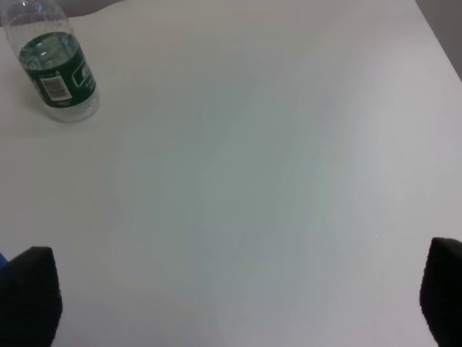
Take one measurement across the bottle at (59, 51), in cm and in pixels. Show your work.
Actual span ≈ 5.6 cm
Edges: (23, 68), (79, 42)
Span in the image = sqrt((79 - 23)^2 + (68 - 42)^2) = 62 px
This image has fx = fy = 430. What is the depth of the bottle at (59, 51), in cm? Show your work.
Distance from the camera = focal length * actual span / span in the image = 430 * 5.6 / 62 = 38.8 cm
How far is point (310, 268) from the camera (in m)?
0.335
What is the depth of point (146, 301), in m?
0.329
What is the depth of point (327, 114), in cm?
43.3
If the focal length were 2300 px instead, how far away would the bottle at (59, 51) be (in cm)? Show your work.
Distance from the camera = focal length * actual span / span in the image = 2300 * 5.6 / 62 = 207.7 cm
